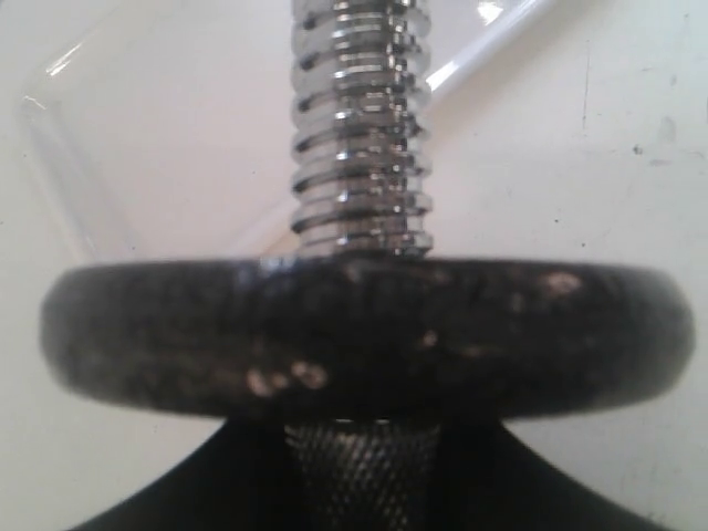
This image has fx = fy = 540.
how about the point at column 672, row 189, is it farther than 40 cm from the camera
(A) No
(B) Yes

A

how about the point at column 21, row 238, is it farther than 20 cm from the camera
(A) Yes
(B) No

A

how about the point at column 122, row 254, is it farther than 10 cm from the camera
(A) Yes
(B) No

A

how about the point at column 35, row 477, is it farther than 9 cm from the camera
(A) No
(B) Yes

B

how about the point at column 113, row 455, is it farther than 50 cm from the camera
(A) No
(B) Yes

A

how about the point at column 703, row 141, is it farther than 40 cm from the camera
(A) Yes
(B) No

B

